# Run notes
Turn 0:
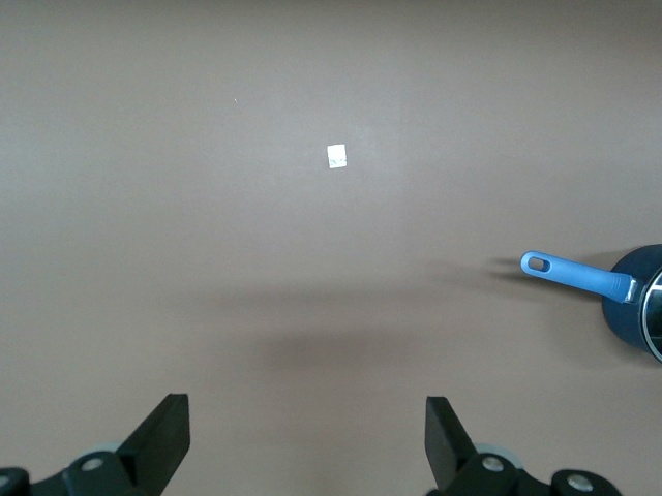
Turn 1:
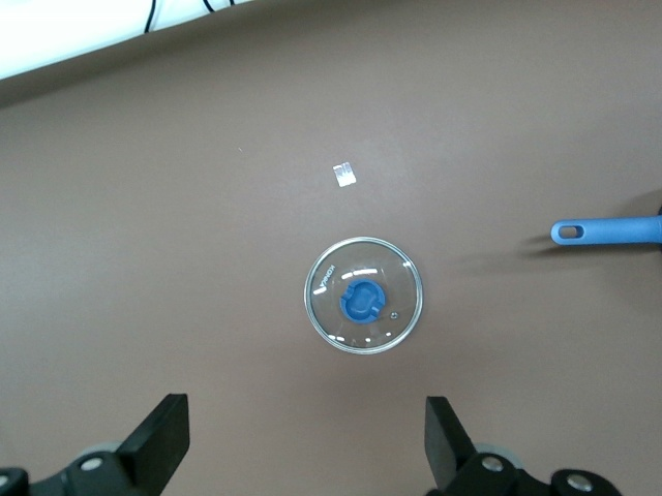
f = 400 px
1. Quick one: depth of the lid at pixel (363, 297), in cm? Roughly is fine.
55
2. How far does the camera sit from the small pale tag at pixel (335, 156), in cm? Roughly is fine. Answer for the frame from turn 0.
57
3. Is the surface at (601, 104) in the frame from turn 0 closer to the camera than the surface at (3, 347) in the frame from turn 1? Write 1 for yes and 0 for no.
1
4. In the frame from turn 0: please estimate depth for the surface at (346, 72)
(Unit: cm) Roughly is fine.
55
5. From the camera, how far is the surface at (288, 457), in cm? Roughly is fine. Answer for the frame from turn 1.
61
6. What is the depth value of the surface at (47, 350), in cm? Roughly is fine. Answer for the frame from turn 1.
64
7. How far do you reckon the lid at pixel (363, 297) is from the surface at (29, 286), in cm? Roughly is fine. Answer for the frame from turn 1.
54
